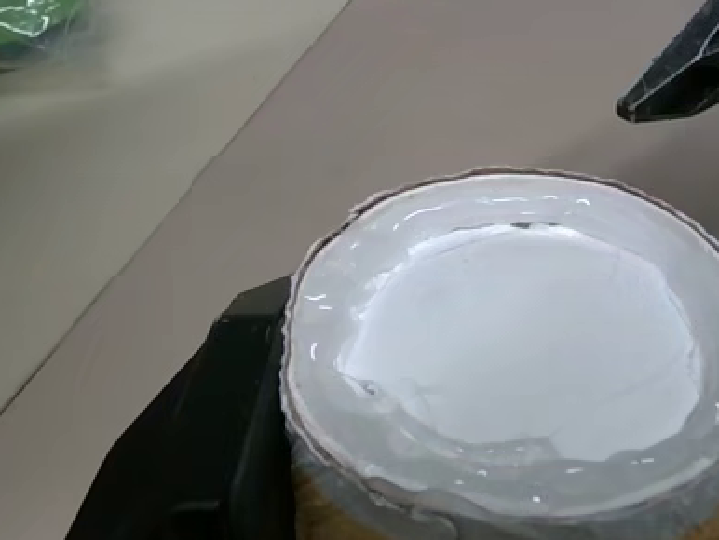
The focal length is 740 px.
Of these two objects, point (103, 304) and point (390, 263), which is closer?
point (390, 263)

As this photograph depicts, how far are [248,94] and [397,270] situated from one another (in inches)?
16.18

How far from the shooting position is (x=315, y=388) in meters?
0.068

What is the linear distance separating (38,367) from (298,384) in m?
0.268

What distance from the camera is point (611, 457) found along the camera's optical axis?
5.9 cm

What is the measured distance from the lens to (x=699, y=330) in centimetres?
6.7

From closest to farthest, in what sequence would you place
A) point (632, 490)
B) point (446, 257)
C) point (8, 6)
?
1. point (632, 490)
2. point (446, 257)
3. point (8, 6)

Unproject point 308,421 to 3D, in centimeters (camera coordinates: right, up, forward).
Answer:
(-0.4, -1.3, 6.6)

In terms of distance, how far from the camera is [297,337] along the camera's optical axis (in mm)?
73

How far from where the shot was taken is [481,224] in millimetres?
81

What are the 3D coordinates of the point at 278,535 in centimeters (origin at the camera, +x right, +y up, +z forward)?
(-0.7, -2.5, 7.0)

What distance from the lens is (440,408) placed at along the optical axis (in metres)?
0.065

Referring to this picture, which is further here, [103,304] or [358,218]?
[103,304]

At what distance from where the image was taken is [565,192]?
0.080m

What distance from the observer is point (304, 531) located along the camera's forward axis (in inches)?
2.85

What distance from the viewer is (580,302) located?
0.234 ft

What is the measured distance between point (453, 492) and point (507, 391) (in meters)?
0.011

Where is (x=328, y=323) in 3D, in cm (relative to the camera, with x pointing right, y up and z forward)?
(-0.3, -0.5, 7.4)

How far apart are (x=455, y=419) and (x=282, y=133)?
381 mm

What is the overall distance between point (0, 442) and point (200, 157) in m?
0.191

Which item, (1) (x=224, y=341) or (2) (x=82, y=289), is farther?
(2) (x=82, y=289)

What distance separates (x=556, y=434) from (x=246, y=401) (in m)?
0.028

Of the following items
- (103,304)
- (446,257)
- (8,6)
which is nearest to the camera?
(446,257)
